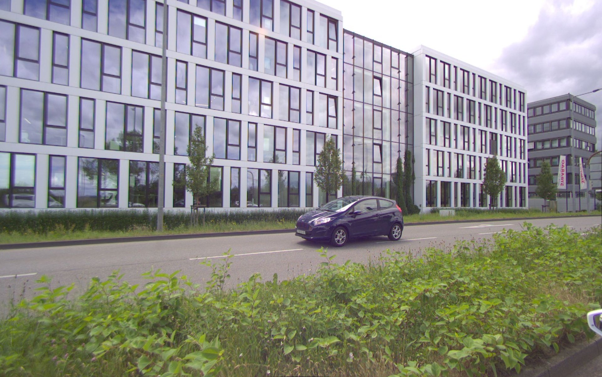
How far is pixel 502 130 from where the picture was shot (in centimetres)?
4491

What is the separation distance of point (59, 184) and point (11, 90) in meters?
5.42

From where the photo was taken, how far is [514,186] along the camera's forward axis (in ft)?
153

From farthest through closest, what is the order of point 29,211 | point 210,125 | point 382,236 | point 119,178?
point 210,125 > point 119,178 > point 29,211 > point 382,236

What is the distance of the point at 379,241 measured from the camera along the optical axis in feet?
31.7

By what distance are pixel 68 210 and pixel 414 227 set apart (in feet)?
61.1

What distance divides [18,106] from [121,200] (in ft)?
23.5

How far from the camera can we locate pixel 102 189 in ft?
64.0

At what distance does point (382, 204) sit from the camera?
34.4ft

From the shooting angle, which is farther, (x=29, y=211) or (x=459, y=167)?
(x=459, y=167)

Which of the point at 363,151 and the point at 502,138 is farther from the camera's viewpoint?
the point at 502,138

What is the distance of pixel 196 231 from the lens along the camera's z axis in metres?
10.7

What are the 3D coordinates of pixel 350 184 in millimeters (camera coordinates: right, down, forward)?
(4760, -629, 31520)

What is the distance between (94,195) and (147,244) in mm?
13533

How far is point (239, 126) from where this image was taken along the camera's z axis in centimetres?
2408

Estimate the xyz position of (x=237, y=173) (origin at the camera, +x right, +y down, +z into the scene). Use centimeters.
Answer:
(-511, -129, 2391)

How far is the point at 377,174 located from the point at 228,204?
17.4 metres

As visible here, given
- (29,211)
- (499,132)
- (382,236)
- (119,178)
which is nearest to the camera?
(382,236)

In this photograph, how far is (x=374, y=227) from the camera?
9.88m

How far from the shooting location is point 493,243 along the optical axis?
20.5ft

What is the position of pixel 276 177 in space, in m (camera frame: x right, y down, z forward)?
(-2.23, -1.08, 25.56)

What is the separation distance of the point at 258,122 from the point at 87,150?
38.3 ft

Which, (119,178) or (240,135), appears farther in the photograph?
(240,135)
